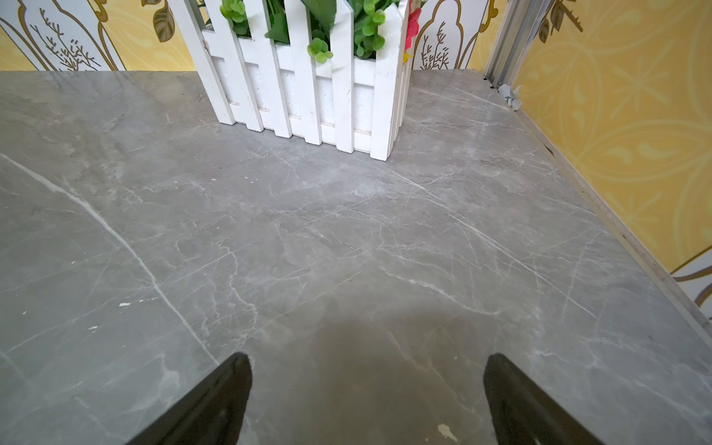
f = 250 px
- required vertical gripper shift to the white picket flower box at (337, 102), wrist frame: Up by 78 millimetres
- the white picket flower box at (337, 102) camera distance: 236 millimetres
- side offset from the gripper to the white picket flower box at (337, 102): Left by 27 millimetres
